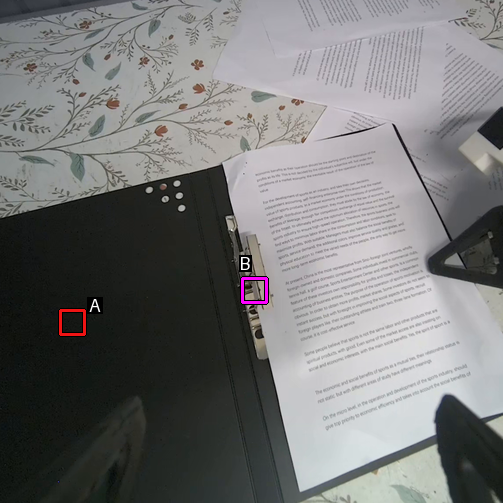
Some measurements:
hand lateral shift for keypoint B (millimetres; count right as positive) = -29
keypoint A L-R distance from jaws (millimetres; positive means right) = -198
